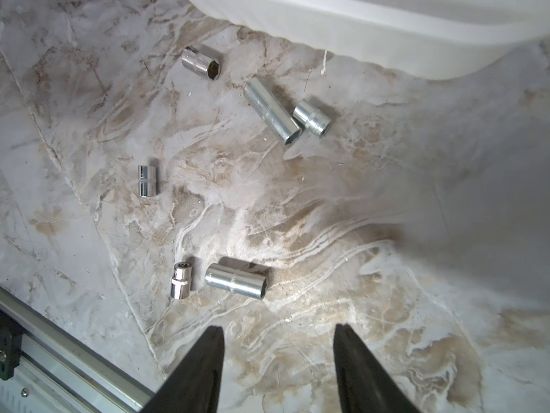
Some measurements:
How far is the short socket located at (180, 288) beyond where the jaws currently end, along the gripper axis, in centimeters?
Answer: Around 8 centimeters.
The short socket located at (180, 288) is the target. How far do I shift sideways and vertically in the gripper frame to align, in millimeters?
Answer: 84 millimeters to the left; 57 millimeters down.
